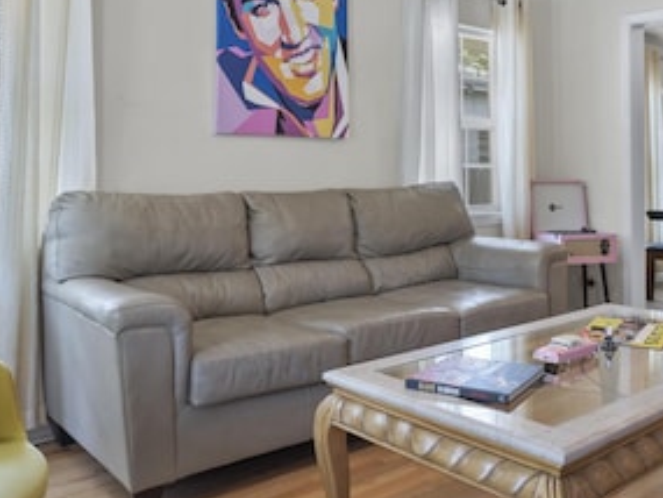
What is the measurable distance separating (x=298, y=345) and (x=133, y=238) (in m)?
0.85

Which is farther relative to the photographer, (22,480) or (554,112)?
(554,112)

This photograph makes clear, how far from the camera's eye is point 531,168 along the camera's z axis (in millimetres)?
4693

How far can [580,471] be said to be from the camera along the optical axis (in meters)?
1.41

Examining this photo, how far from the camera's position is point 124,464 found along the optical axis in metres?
2.35

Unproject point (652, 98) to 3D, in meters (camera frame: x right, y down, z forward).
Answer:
(3.07, -1.43, 6.35)

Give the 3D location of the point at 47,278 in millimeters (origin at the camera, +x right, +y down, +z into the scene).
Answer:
(-1056, 100, 2930)

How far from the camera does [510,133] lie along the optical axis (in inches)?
182

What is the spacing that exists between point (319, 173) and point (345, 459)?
214 cm

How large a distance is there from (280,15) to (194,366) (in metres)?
2.00

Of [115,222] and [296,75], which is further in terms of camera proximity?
[296,75]

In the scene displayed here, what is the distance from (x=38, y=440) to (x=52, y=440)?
0.05 m

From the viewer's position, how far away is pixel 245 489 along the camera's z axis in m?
2.56

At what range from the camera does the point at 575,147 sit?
4.95 metres

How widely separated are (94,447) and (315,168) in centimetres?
183

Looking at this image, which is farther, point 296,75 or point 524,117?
point 524,117

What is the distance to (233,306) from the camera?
308 centimetres

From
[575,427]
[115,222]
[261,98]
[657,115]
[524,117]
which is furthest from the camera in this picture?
[657,115]

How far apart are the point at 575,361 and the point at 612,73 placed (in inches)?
131

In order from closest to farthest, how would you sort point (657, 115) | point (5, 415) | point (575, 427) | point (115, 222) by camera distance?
point (575, 427), point (5, 415), point (115, 222), point (657, 115)

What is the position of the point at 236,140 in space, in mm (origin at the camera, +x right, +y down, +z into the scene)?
(-450, -543, 3606)

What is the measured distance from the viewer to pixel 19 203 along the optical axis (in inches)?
116

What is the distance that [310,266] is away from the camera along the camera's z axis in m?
3.39
